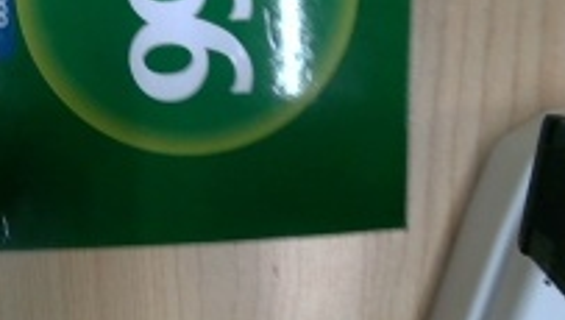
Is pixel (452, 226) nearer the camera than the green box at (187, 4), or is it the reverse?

The green box at (187, 4).

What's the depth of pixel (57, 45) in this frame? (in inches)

3.5 inches.

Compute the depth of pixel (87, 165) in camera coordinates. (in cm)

9.5 centimeters.

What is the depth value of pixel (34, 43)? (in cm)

8.9 centimeters.

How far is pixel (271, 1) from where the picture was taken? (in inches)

3.7 inches.

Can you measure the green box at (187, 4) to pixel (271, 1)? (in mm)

13 millimeters.

